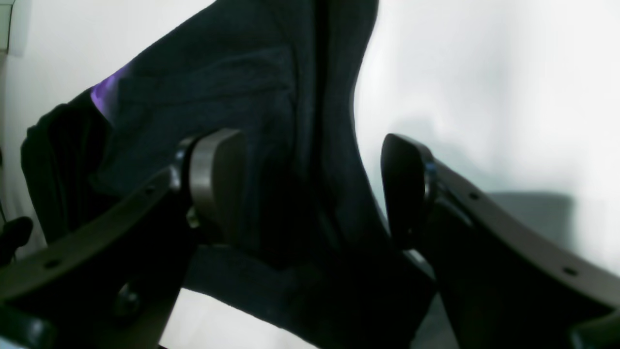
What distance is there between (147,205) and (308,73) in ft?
0.312

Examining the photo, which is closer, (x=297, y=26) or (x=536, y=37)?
(x=536, y=37)

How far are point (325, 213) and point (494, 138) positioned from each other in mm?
73

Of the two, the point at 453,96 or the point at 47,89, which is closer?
the point at 453,96

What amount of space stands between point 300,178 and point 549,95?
0.098 m

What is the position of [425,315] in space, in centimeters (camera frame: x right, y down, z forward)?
(4.7, 5.8, 10.8)

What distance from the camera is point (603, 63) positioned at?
83mm

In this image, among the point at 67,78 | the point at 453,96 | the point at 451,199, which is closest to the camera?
the point at 451,199

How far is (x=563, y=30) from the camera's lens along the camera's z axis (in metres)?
0.088

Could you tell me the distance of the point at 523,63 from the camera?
9.4 centimetres

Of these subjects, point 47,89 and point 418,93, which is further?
point 47,89

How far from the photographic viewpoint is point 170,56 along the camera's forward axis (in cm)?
16.1

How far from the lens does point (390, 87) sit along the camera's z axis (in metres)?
0.118

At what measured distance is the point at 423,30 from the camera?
0.109 meters

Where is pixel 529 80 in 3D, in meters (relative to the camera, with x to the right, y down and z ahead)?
(0.078, -0.034, 0.094)

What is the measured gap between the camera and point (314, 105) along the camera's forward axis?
13.2 centimetres

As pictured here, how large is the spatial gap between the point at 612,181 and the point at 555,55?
46 millimetres

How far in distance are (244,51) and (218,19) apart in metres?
0.024

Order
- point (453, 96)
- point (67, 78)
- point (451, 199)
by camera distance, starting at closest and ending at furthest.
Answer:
point (451, 199) → point (453, 96) → point (67, 78)

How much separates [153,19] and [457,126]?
228 millimetres

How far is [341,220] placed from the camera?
0.117 m

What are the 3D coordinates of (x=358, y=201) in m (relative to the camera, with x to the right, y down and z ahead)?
(0.021, 0.012, 0.115)

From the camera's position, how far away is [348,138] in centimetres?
12.8
